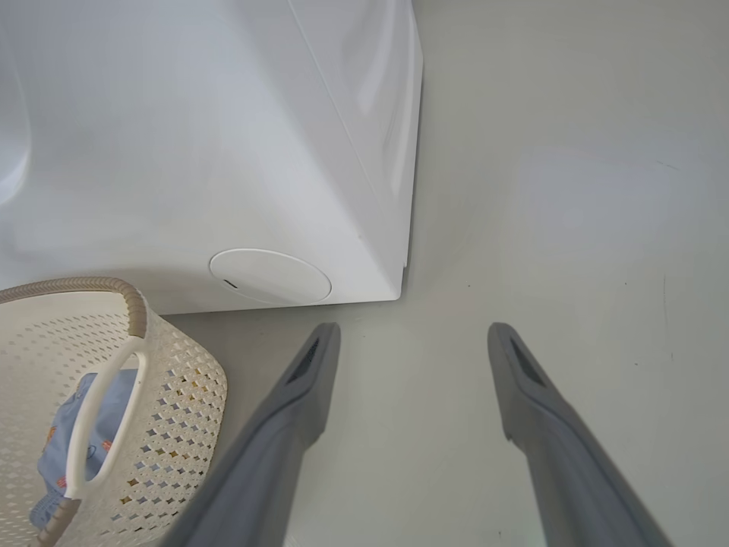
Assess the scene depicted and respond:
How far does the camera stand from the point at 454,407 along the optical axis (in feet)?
1.031

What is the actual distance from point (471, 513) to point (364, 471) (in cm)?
9.2

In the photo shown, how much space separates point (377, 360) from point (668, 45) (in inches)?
21.07

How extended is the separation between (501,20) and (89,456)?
0.771 meters

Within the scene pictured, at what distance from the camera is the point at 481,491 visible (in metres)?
0.277

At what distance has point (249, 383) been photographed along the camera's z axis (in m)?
0.398

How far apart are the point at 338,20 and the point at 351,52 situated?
0.024 m

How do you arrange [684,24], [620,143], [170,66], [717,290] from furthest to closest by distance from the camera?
[684,24], [620,143], [717,290], [170,66]

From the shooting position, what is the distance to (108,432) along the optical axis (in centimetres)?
36.0

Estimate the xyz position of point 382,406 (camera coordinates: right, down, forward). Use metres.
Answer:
(0.017, 0.121, 0.338)

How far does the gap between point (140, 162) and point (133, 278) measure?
187mm

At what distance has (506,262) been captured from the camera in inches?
14.25

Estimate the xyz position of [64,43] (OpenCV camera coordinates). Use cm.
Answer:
(-13.1, -10.0, 16.6)

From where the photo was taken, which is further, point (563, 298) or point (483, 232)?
point (483, 232)

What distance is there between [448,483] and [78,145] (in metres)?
0.339

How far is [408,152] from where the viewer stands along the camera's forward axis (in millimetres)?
421

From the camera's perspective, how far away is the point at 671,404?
10.07 inches

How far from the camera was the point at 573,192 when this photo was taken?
0.372 meters

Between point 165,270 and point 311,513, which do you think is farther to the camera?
point 165,270

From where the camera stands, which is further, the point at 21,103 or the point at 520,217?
the point at 520,217

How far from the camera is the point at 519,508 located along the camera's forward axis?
26.3 cm

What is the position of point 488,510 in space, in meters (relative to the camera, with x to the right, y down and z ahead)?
(0.093, 0.180, 0.269)

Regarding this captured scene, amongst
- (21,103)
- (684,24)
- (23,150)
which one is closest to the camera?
(21,103)
